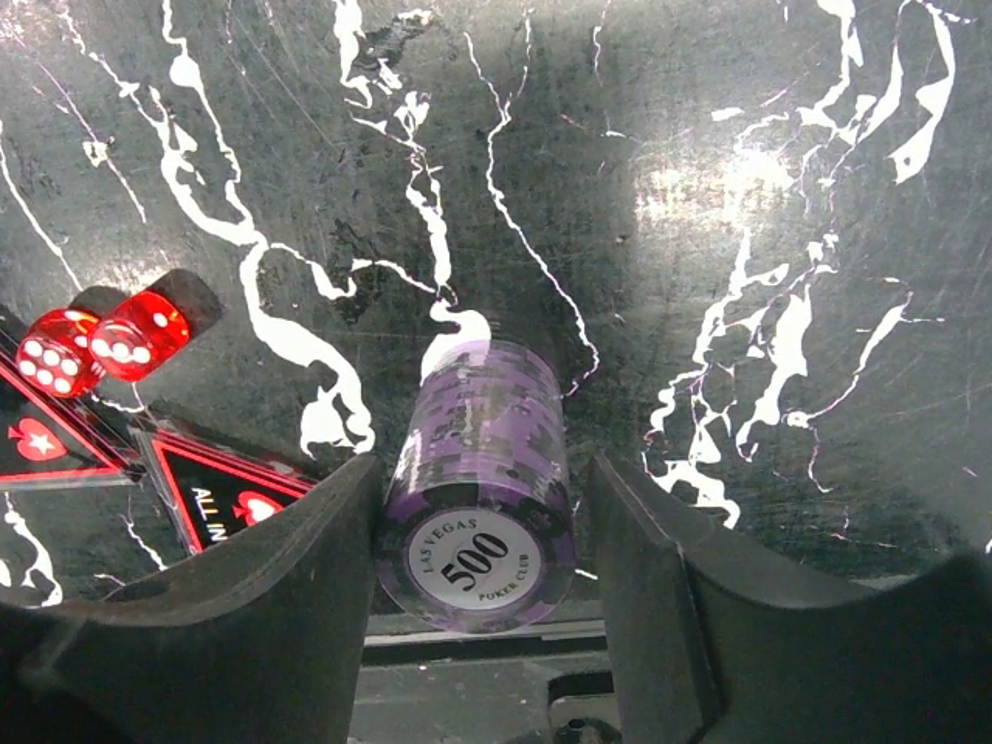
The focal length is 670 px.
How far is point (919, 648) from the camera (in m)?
0.042
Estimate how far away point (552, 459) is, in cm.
13.9
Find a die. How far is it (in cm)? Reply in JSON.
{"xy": [143, 332], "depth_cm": 17.0}
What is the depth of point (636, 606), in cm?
10.6
